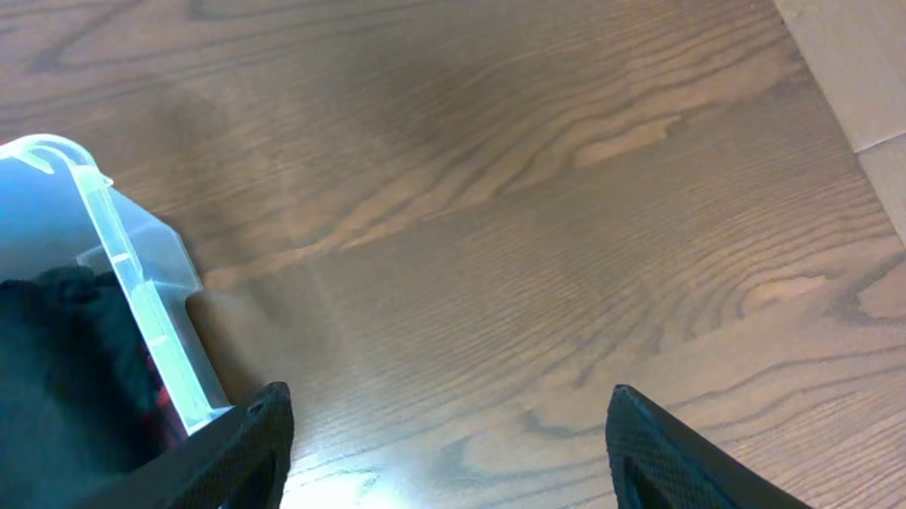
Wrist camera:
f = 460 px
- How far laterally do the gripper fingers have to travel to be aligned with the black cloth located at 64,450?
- Left by 21.2 cm.
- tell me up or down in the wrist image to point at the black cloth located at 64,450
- Down.
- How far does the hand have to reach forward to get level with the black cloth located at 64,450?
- 10.9 cm.
